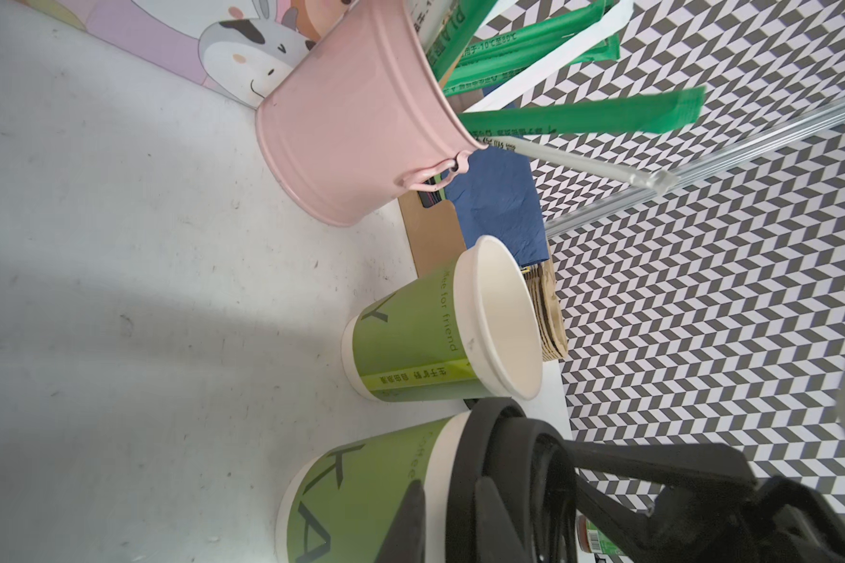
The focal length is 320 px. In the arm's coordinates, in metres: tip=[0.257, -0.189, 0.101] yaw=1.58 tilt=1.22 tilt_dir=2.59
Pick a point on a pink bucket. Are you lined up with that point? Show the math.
Pink bucket: at (359, 129)
Spot straight below the gripper: (250, 484)
Offset right in the picture ≈ -0.012 m, ignoring height (the point only appears right of the landing spot because of the viewpoint)
Offset up in the picture ≈ 0.167 m
Picture right, in the arm's axes = (cos(yaw), sin(yaw)) = (cos(1.58), sin(1.58)) = (-0.009, 1.000)
Picture up, in the arm's axes = (-sin(yaw), cos(yaw)) = (-1.000, -0.009)
Move = offset right × picture right + offset up × picture up = -0.012 × (-0.009, 1.000) + 0.167 × (-1.000, -0.009) = (-0.167, -0.014) m
Target = tip + move = (0.257, -0.189) + (-0.167, -0.014) = (0.090, -0.203) m
Distance to move = √((-0.167)² + (-0.014)²) = 0.168 m
Lined up (within 0.02 m)? 0.168 ≥ 0.02, so no
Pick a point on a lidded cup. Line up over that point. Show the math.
Lidded cup: at (344, 495)
Spot straight below the gripper: (250, 484)
Offset right in the picture ≈ 0.021 m
Offset up in the picture ≈ -0.004 m
Picture right, in the arm's axes = (cos(yaw), sin(yaw)) = (cos(1.58), sin(1.58)) = (-0.009, 1.000)
Picture up, in the arm's axes = (-sin(yaw), cos(yaw)) = (-1.000, -0.009)
Move = offset right × picture right + offset up × picture up = 0.021 × (-0.009, 1.000) + (-0.004) × (-1.000, -0.009) = (0.004, 0.021) m
Target = tip + move = (0.257, -0.189) + (0.004, 0.021) = (0.261, -0.168) m
Distance to move = √(0.004² + 0.021²) = 0.021 m
Already lined up (within 0.02 m)? 0.021 ≥ 0.02, so no
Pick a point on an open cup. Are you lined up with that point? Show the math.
Open cup: at (413, 337)
Spot straight below the gripper: (250, 484)
Offset right in the picture ≈ 0.048 m
Offset up in the picture ≈ 0.071 m
Picture right, in the arm's axes = (cos(yaw), sin(yaw)) = (cos(1.58), sin(1.58)) = (-0.009, 1.000)
Picture up, in the arm's axes = (-sin(yaw), cos(yaw)) = (-1.000, -0.009)
Move = offset right × picture right + offset up × picture up = 0.048 × (-0.009, 1.000) + 0.071 × (-1.000, -0.009) = (-0.071, 0.047) m
Target = tip + move = (0.257, -0.189) + (-0.071, 0.047) = (0.186, -0.142) m
Distance to move = √((-0.071)² + 0.047²) = 0.085 m
Lined up (within 0.02 m)? 0.085 ≥ 0.02, so no
